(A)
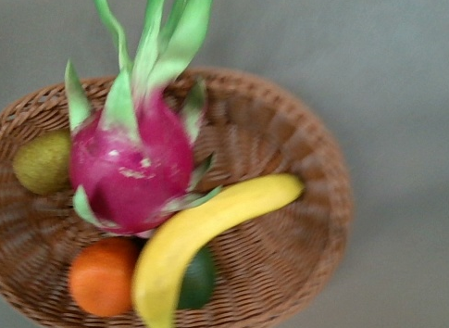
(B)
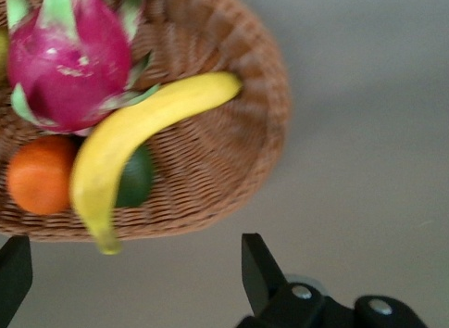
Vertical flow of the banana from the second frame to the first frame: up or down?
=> down
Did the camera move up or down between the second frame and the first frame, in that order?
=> up
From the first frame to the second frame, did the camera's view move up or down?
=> down
